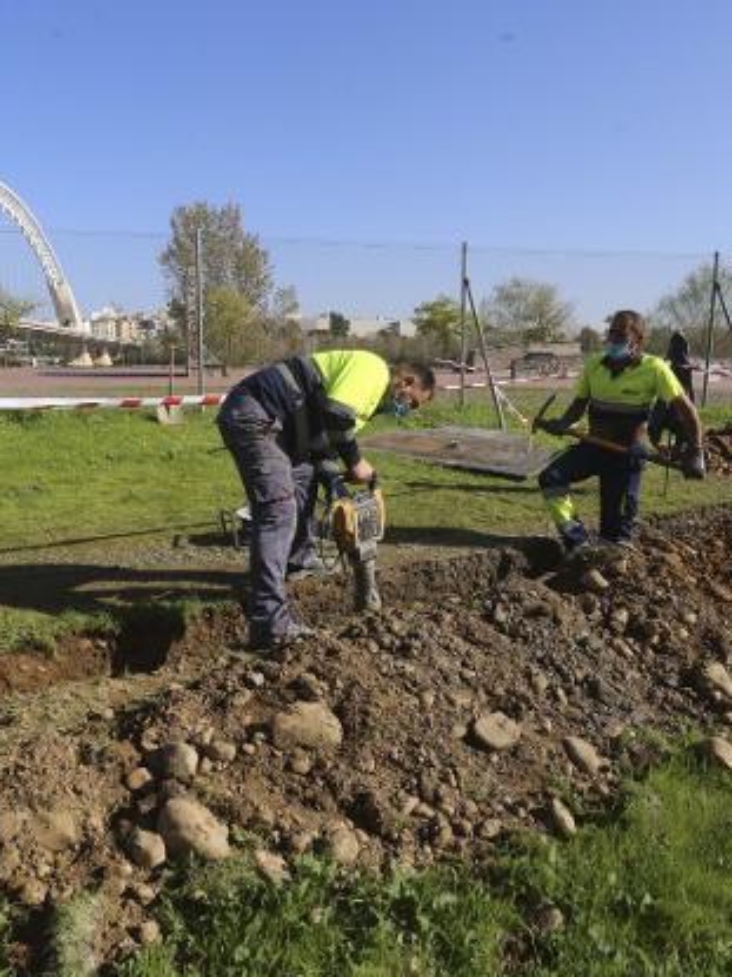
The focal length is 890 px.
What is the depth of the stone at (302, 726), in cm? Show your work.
Edge pixels: (271, 727), (342, 727)
Physical size ≈ 27.5 cm
Size in the image = 342 - 271 = 71 px
Distance from the camera = focal length × physical size / size in the image = 890 × 27.5 / 71 = 344.7 cm
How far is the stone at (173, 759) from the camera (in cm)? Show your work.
Edge pixels: (147, 761), (200, 761)
Physical size ≈ 18.8 cm
Size in the image = 200 - 147 = 53 px
Distance from the camera = focal length × physical size / size in the image = 890 × 18.8 / 53 = 315.7 cm
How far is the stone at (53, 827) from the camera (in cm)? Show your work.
Edge pixels: (33, 829), (80, 829)
Physical size ≈ 15.5 cm
Size in the image = 80 - 33 = 47 px
Distance from the camera = focal length × physical size / size in the image = 890 × 15.5 / 47 = 293.5 cm
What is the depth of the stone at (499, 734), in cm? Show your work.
Edge pixels: (469, 731), (522, 731)
Physical size ≈ 21.1 cm
Size in the image = 522 - 469 = 53 px
Distance from the camera = focal length × physical size / size in the image = 890 × 21.1 / 53 = 354.3 cm
